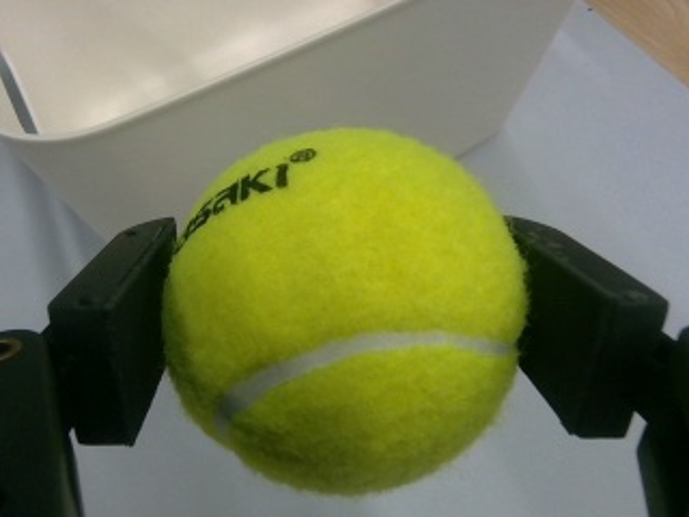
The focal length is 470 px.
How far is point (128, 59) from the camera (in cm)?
30.5
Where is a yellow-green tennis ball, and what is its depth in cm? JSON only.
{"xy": [343, 309], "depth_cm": 6.7}
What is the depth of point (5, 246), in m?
0.285
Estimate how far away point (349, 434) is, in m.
0.068
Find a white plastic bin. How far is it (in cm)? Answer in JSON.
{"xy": [132, 91], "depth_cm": 31.6}
